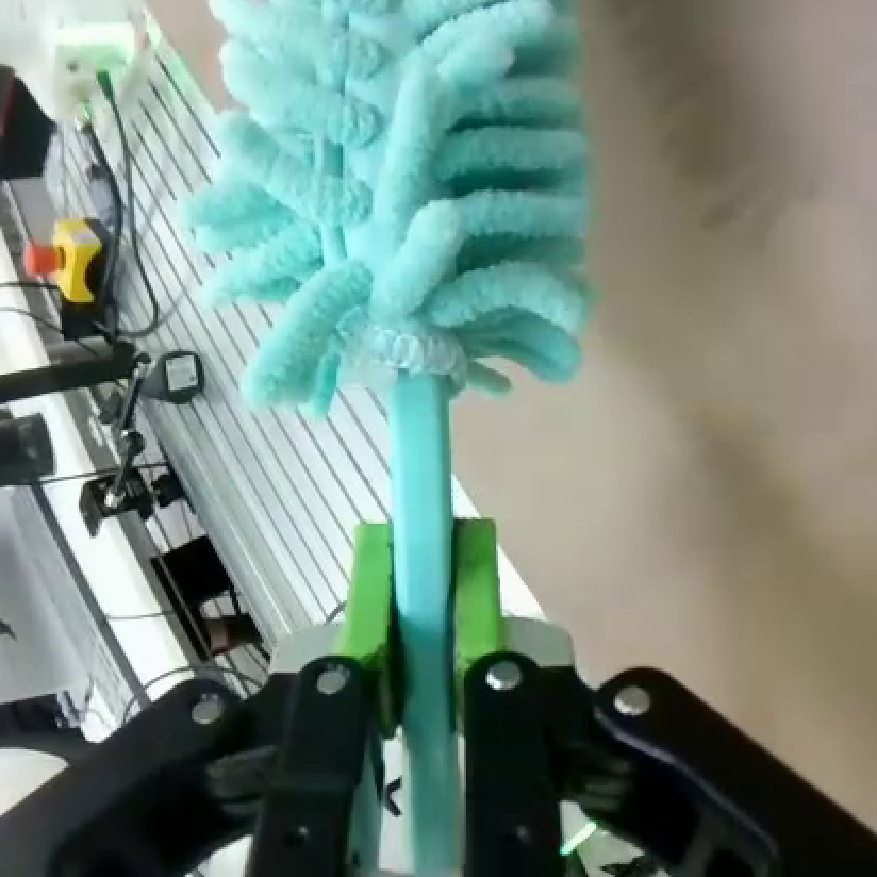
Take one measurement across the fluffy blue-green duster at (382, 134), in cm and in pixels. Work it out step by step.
Physical span ≈ 6.0 cm
Endpoints: (222, 134), (582, 134)
Apparent span = 582 - 222 = 360 px
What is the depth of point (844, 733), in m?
0.20
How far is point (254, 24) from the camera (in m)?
0.12
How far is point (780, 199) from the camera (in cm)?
19.6
